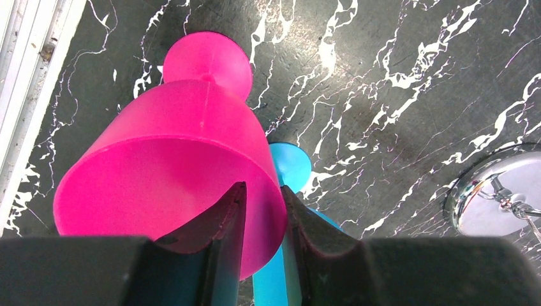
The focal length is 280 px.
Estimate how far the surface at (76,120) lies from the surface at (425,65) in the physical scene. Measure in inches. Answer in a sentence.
Going straight from the surface at (425,65) to the surface at (76,120) covers 12.7 inches.
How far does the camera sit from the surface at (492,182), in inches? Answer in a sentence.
The z-distance from the camera to the surface at (492,182) is 12.7 inches.
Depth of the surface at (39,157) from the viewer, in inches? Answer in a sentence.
Along the camera's viewing axis, the surface at (39,157) is 10.2 inches out.
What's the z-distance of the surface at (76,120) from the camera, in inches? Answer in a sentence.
As far as I can tell, the surface at (76,120) is 9.6 inches from the camera.
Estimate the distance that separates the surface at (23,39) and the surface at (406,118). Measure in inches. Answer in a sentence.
In the real scene, the surface at (23,39) and the surface at (406,118) are separated by 14.2 inches, point to point.
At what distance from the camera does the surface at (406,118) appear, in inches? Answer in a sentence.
The surface at (406,118) has a depth from the camera of 11.2 inches.
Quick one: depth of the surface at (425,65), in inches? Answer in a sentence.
The surface at (425,65) has a depth from the camera of 10.1 inches.
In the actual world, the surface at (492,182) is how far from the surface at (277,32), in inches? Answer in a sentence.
The direct distance between the surface at (492,182) and the surface at (277,32) works out to 12.1 inches.
